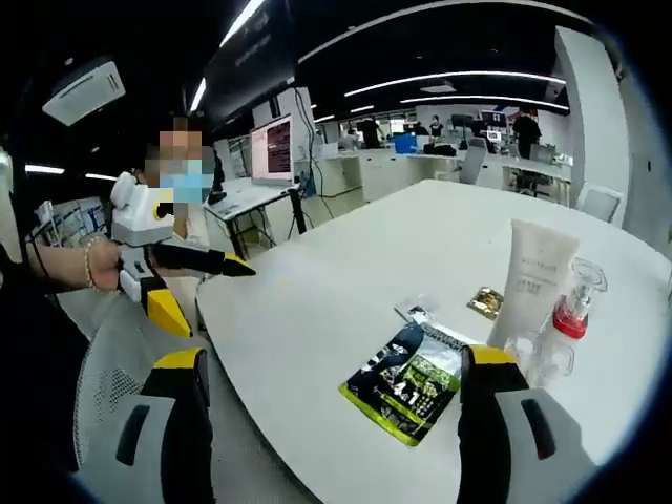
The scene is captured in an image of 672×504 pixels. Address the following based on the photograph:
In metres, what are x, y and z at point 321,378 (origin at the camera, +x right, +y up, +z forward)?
(-0.014, -0.156, 0.244)

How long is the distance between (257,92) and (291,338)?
2.149ft

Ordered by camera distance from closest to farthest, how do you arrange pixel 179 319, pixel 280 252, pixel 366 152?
pixel 179 319, pixel 280 252, pixel 366 152

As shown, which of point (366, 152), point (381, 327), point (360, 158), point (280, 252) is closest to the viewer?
point (381, 327)

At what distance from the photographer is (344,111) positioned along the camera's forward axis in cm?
478.2

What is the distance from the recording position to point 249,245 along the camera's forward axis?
2423mm

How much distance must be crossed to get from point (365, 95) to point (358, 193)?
3.052 metres

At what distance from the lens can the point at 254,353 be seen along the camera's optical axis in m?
0.290

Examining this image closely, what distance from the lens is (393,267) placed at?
434 mm

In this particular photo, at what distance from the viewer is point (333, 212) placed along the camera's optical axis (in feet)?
10.216

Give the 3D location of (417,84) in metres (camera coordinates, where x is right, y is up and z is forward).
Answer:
(2.078, 4.145, 4.011)

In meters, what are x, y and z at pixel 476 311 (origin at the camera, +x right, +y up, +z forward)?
(0.222, -0.091, 0.284)

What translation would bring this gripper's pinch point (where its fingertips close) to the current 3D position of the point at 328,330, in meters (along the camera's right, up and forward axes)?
(-0.018, -0.060, 0.189)

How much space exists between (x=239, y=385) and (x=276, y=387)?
2.12 inches

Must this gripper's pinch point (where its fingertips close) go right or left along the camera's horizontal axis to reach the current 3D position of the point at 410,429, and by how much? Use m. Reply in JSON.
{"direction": "right", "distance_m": 0.067}

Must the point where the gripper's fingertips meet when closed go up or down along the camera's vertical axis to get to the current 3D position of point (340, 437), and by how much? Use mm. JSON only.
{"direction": "down", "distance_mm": 135}

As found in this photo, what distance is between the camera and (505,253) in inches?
15.40

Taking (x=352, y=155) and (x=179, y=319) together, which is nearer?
(x=179, y=319)

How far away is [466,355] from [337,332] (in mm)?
240

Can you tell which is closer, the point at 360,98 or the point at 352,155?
the point at 352,155

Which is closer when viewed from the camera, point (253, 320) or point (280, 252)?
point (253, 320)

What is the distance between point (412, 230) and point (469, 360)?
523 millimetres

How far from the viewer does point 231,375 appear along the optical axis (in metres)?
0.255

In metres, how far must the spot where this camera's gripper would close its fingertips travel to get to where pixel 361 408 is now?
0.136

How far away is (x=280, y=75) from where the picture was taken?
1.402 feet

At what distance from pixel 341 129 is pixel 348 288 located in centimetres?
555.2

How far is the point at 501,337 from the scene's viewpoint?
0.151 m
